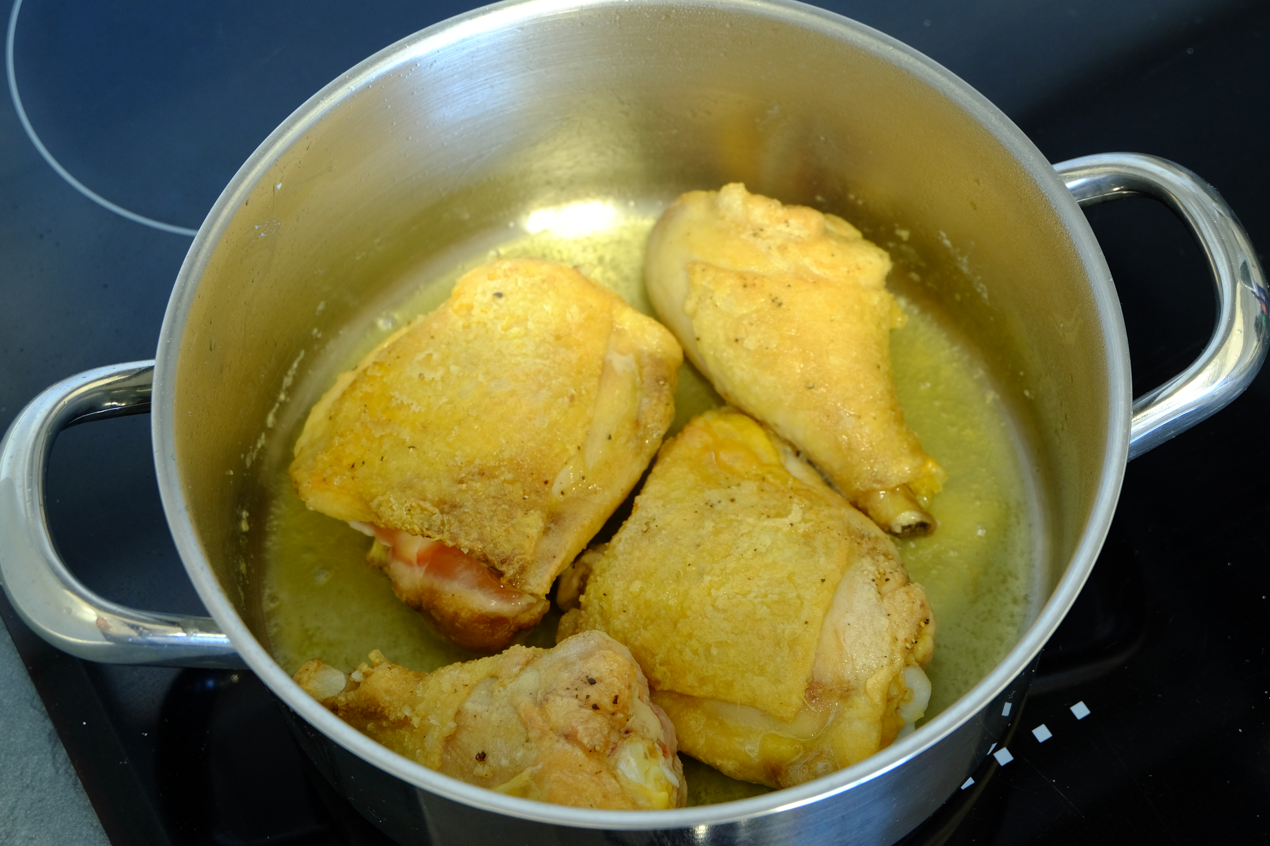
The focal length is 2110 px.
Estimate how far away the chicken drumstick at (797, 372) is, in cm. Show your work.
Edges: (649, 236), (944, 480)
Real size: about 11.7 cm
Apparent size = sqrt((944 - 649)^2 + (480 - 236)^2) = 383 px
Depth = focal length * real size / apparent size = 2110 * 11.7 / 383 = 64.5 cm
